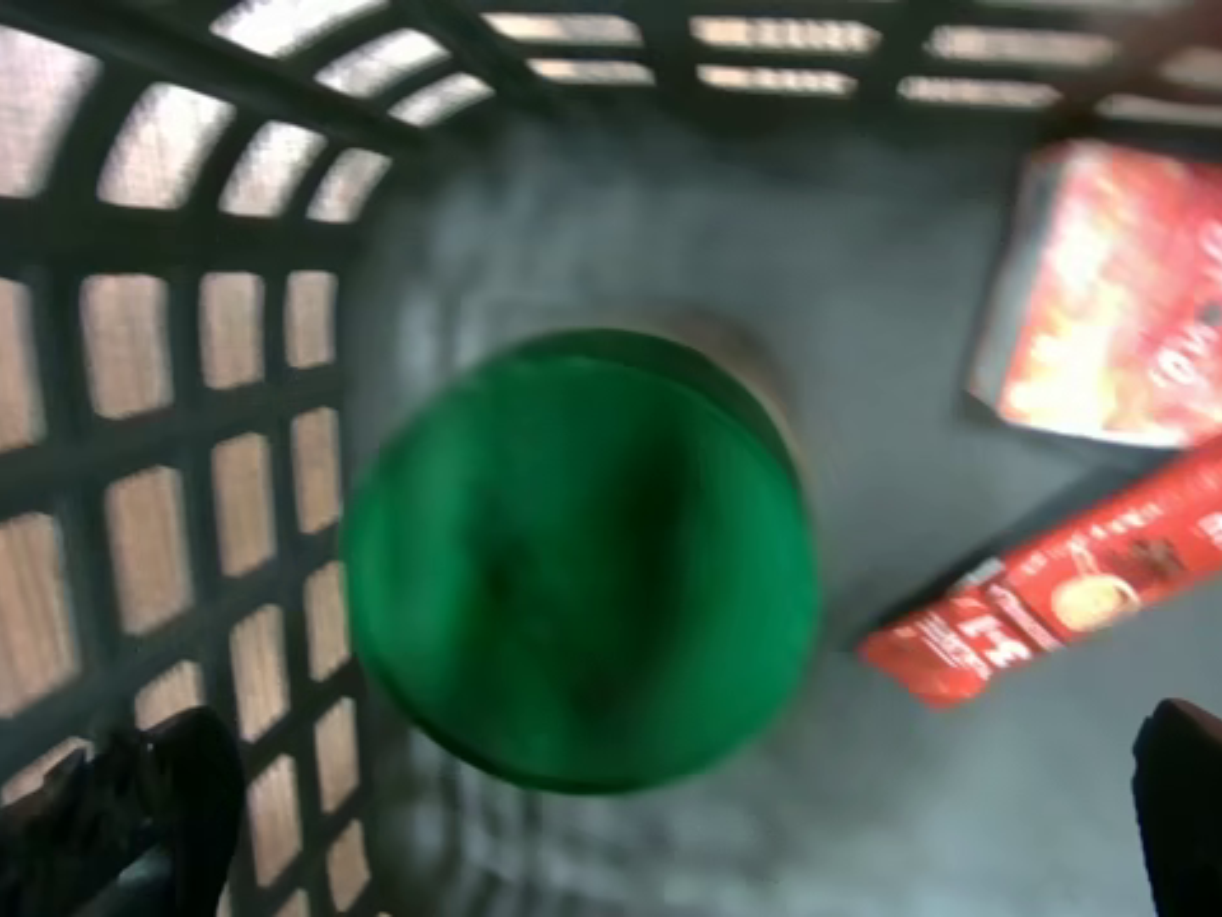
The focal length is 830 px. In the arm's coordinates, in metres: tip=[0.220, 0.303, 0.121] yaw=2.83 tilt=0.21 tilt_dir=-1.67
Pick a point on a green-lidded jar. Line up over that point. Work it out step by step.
Green-lidded jar: at (579, 538)
Spot straight below the gripper: (707, 660)
Offset right in the image ≈ -0.018 m
Offset up in the image ≈ 0.017 m
Image right, in the arm's axes = (cos(yaw), sin(yaw)) = (cos(2.83), sin(2.83)) = (-0.952, 0.307)
Image up, in the arm's axes = (-sin(yaw), cos(yaw)) = (-0.307, -0.952)
Move = offset right · image right + offset up · image up = -0.018 · (-0.952, 0.307) + 0.017 · (-0.307, -0.952) = (0.012, -0.022) m
Target = tip + move = (0.220, 0.303) + (0.012, -0.022) = (0.232, 0.281) m
Length of the move = √(0.012² + (-0.022)²) = 0.025 m
Lined up to begin with (within 0.02 m)? 0.025 ≥ 0.02, so no
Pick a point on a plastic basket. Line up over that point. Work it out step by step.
Plastic basket: at (250, 205)
Spot straight below the gripper: (707, 660)
Offset right in the image ≈ -0.083 m
Offset up in the image ≈ 0.063 m
Image right, in the arm's axes = (cos(yaw), sin(yaw)) = (cos(2.83), sin(2.83)) = (-0.952, 0.307)
Image up, in the arm's axes = (-sin(yaw), cos(yaw)) = (-0.307, -0.952)
Move = offset right · image right + offset up · image up = -0.083 · (-0.952, 0.307) + 0.063 · (-0.307, -0.952) = (0.060, -0.085) m
Target = tip + move = (0.220, 0.303) + (0.060, -0.085) = (0.280, 0.218) m
Length of the move = √(0.060² + (-0.085)²) = 0.104 m
Lined up to begin with (within 0.02 m)? 0.104 ≥ 0.02, so no
